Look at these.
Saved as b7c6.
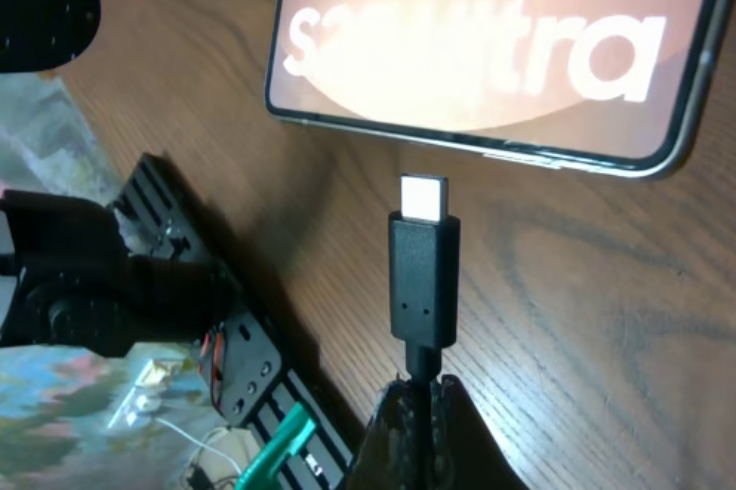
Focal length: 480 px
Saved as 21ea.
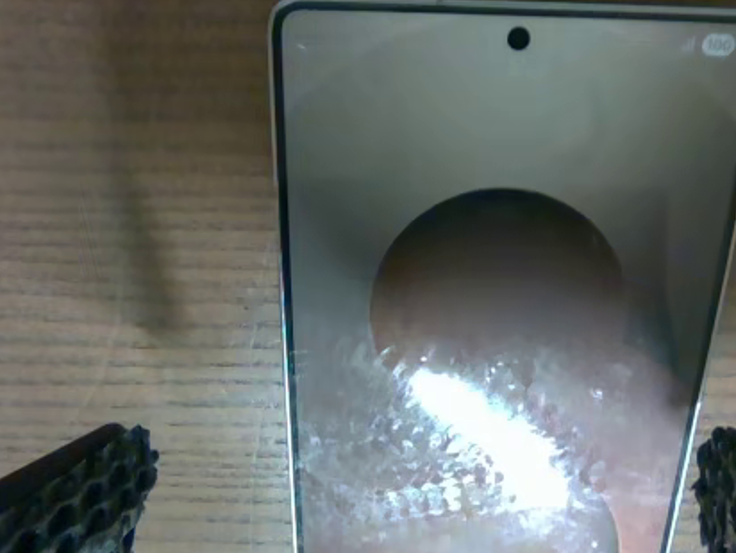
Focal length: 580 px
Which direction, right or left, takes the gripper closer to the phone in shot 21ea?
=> right
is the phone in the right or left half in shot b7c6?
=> right
